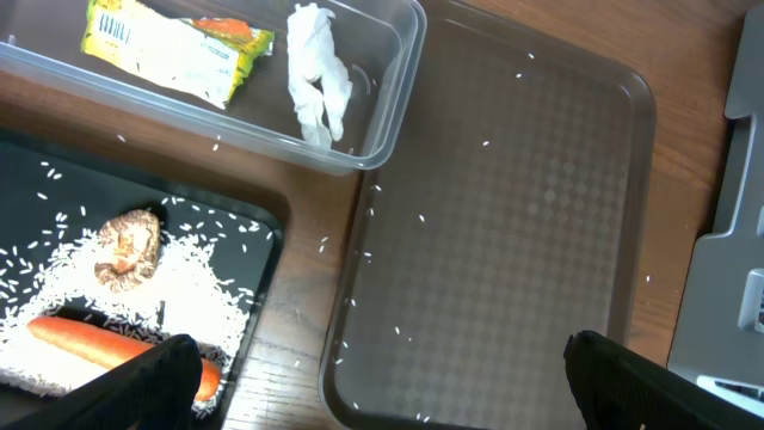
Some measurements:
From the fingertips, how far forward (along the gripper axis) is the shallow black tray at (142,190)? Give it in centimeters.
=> 22.0
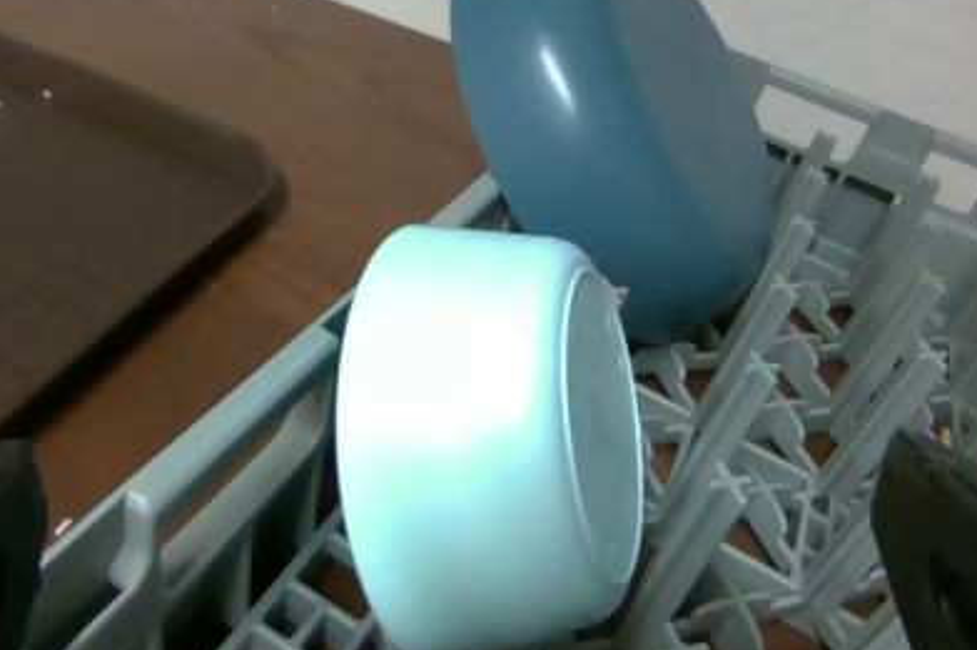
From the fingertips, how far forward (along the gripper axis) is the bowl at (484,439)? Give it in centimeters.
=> 6.3
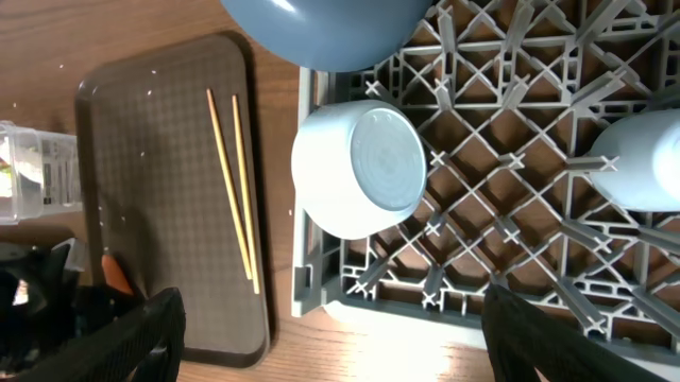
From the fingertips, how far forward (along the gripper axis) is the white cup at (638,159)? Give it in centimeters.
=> 13.5
